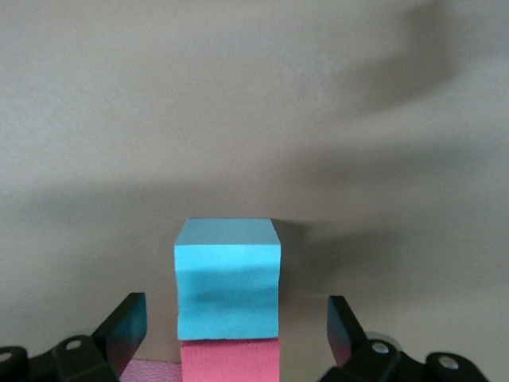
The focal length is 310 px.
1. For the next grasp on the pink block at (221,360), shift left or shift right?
Left.
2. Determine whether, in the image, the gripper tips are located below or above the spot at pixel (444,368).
Above.
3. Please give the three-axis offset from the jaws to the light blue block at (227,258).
Left 0.6 centimetres, then up 2.7 centimetres, then forward 0.5 centimetres.
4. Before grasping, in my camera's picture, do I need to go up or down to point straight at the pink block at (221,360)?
Down.
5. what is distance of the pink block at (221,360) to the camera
18.4 centimetres.
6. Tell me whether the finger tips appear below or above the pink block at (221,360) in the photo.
Above.
